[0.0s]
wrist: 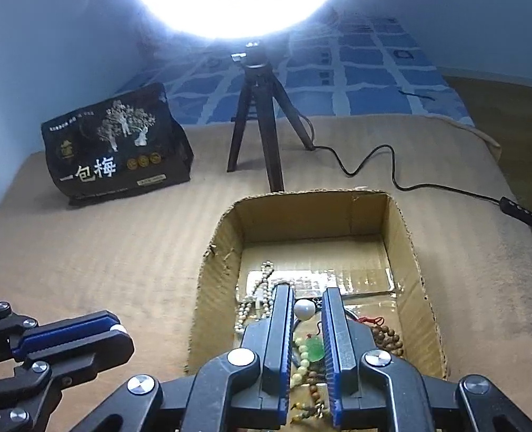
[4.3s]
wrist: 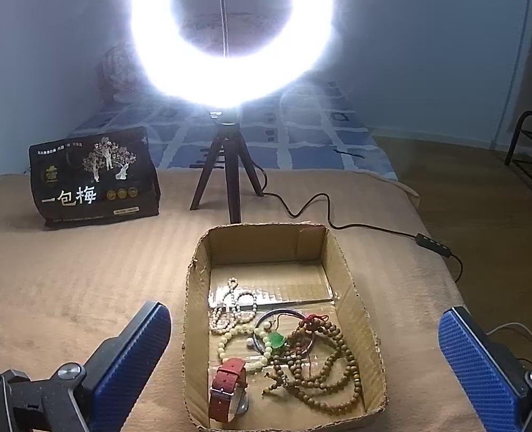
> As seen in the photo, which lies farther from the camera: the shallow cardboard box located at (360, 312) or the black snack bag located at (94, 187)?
The black snack bag
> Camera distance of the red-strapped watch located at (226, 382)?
About 245 mm
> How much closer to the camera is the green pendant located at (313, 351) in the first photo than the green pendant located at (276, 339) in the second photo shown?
85 mm
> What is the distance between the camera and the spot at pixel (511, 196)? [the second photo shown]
About 1248 mm
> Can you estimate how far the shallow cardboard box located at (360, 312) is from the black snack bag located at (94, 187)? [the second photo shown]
About 453 mm
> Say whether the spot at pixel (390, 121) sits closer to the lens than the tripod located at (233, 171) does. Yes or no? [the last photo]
No
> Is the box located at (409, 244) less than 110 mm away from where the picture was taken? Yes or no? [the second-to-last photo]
No
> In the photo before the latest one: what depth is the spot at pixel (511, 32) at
About 1111 mm
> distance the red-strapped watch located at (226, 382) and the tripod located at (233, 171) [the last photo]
About 311 mm
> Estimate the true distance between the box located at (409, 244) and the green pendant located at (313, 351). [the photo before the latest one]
About 121 mm
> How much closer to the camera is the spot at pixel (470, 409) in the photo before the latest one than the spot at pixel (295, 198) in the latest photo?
537 mm
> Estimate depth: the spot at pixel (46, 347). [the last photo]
About 314 mm
